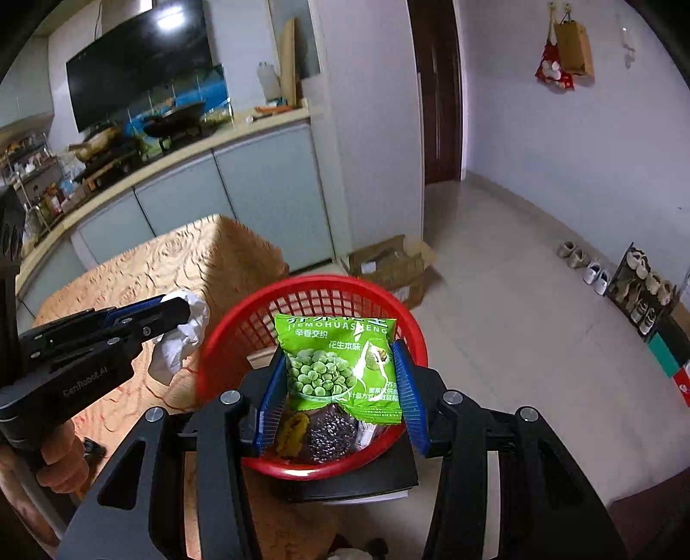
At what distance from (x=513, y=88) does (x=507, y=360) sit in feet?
5.538

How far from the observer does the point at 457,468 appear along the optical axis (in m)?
0.047

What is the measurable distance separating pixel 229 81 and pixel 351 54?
90.6 cm

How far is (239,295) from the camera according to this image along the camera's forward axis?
0.413 metres

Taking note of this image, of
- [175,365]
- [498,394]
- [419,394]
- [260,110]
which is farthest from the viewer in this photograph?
[260,110]

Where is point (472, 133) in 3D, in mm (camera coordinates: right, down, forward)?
(1050, -1208, 1715)

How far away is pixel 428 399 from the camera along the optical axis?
0.077m

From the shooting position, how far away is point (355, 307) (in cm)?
29.4

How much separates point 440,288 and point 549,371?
24.53 inches

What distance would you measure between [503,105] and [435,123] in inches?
22.28

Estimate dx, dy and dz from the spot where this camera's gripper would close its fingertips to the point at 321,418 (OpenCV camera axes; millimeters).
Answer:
(-23, 105, 122)

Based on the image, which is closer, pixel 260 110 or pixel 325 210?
pixel 260 110

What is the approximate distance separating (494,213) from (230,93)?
181.3 centimetres

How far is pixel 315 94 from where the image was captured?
716 millimetres

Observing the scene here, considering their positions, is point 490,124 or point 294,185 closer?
point 294,185

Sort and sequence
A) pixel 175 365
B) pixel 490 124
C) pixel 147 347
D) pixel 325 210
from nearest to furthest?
pixel 175 365 → pixel 147 347 → pixel 325 210 → pixel 490 124

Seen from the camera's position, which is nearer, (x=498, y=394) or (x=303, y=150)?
(x=498, y=394)

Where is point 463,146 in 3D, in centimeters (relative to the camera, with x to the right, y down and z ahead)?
(101.3, -114.4, 184.2)

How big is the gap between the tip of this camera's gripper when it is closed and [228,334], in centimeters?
17.6

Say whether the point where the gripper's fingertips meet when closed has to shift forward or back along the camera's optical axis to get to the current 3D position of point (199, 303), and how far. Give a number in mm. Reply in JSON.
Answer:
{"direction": "forward", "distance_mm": 31}

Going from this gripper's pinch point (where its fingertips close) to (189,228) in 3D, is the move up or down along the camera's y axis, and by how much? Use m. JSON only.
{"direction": "up", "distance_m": 0.140}

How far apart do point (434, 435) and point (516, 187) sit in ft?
6.858

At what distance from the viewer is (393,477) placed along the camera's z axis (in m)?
0.270

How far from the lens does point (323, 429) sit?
241 millimetres

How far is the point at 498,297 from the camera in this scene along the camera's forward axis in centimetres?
105.9

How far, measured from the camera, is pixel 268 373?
0.091 metres

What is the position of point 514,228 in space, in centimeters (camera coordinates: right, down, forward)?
(110.1, -34.9, 141.8)
